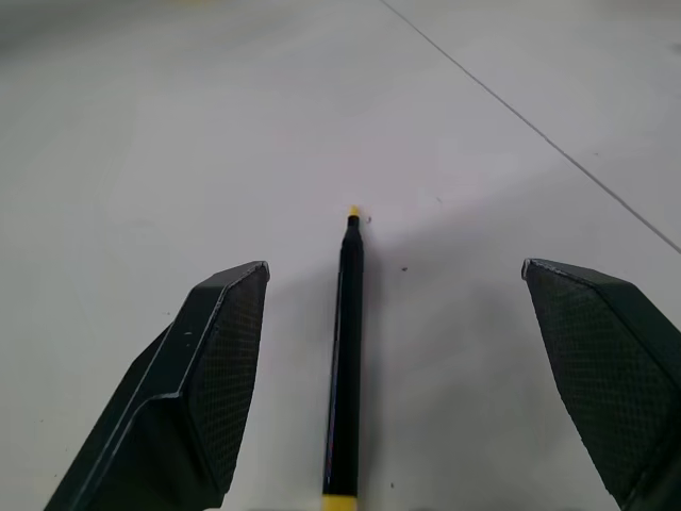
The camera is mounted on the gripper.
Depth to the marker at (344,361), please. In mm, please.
about 141 millimetres
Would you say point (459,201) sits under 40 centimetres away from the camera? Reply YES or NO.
YES
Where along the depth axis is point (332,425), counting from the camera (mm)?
about 130 millimetres
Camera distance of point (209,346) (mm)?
about 65 millimetres
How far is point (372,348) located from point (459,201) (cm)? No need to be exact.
about 9 centimetres
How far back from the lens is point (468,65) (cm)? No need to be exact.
about 27 centimetres
